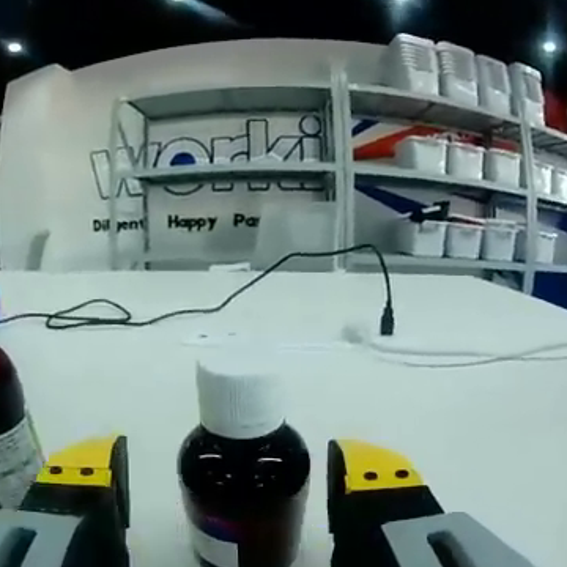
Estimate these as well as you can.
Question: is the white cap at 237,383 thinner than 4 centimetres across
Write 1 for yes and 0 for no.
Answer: 1

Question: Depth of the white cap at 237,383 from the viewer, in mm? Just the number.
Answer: 89

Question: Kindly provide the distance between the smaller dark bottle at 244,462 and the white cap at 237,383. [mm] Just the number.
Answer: 24

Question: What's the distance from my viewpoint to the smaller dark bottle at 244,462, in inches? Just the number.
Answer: 3.4

